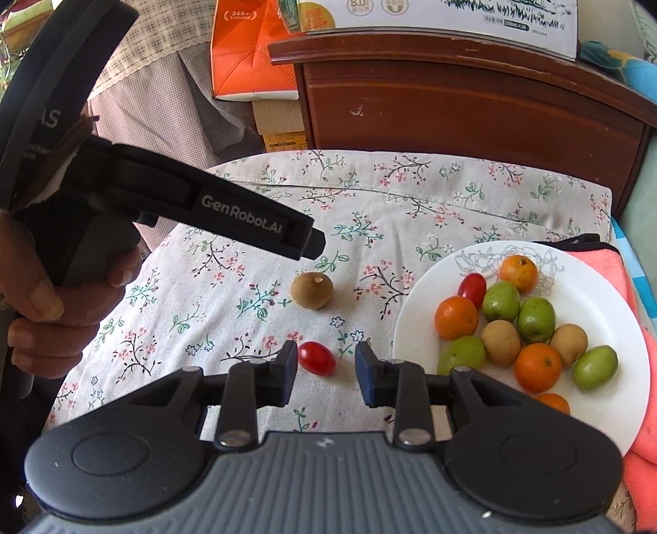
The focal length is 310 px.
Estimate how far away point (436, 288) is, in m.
0.216
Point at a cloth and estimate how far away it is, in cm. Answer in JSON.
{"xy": [208, 301], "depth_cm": 25.0}
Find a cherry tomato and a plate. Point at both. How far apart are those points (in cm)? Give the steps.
Cherry tomato: pixel (315, 358), depth ≈ 18.5 cm
Plate: pixel (582, 299), depth ≈ 17.9 cm
Gap across the image ≈ 21.4 cm
Depth gap = 18.5 - 17.9 = 0.6 cm
Total distance = √(gap across the image² + depth gap²) = √(21.4² + 0.6²) = 21.4 cm
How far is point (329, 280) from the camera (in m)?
0.224
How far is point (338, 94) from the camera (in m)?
0.308
